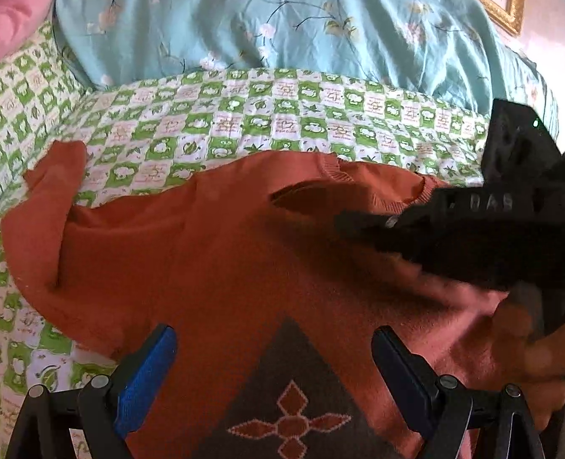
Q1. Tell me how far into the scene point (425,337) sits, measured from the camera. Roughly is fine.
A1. About 0.16 m.

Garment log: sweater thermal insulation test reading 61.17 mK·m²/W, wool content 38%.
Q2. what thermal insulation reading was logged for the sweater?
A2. The logged thermal insulation reading is 61.17 mK·m²/W.

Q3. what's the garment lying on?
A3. A bed with a green-and-white checked sheet

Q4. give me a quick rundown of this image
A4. A rust-orange knit sweater with a dark triangle and a diamond-petal design lies spread on a patterned bed, with black gripper jaws in front and a hand holding a black device at the right.

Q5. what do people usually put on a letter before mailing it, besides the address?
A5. A postage stamp

